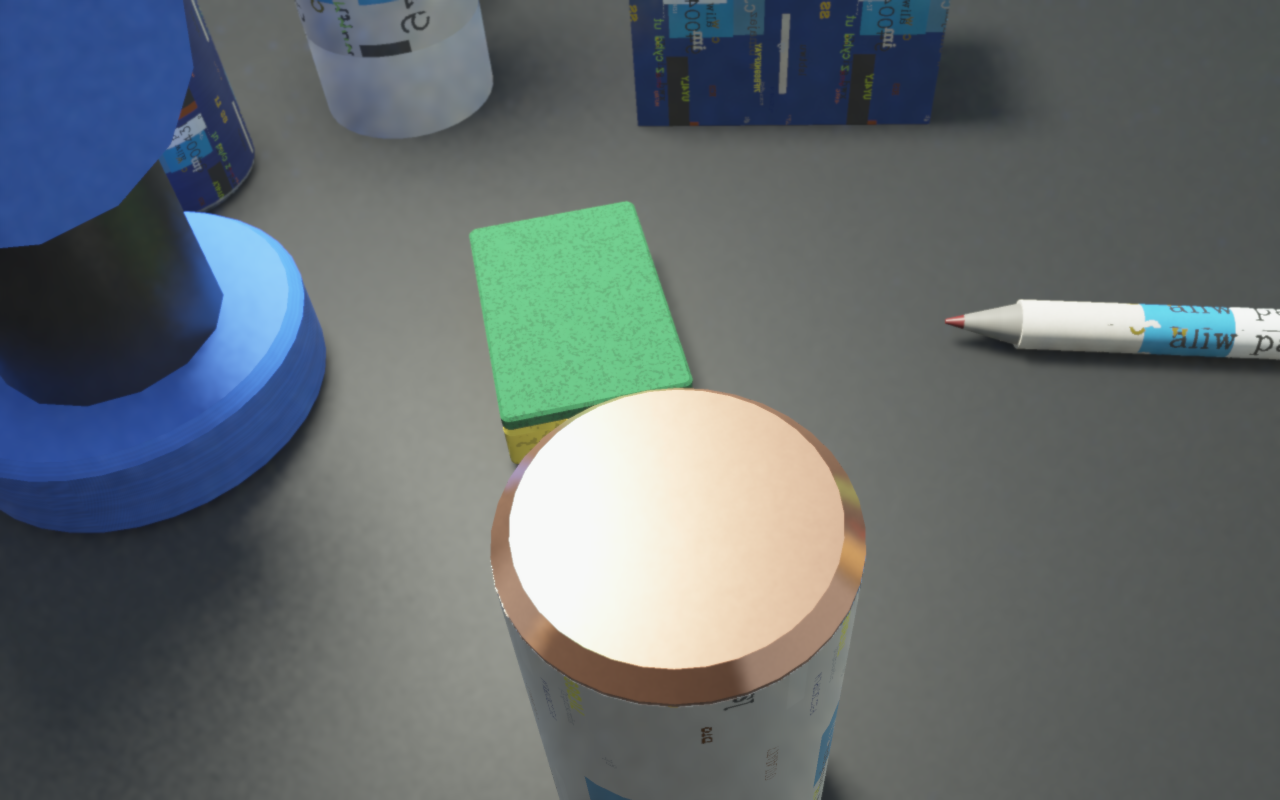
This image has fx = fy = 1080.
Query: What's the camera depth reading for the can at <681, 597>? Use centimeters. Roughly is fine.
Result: 18 cm, roughly.
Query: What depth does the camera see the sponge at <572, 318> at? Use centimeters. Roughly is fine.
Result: Maybe 36 cm.
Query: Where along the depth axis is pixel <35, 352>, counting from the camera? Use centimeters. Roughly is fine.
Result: That's 31 cm.
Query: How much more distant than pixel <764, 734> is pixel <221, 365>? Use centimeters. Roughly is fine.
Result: Just about 16 cm.
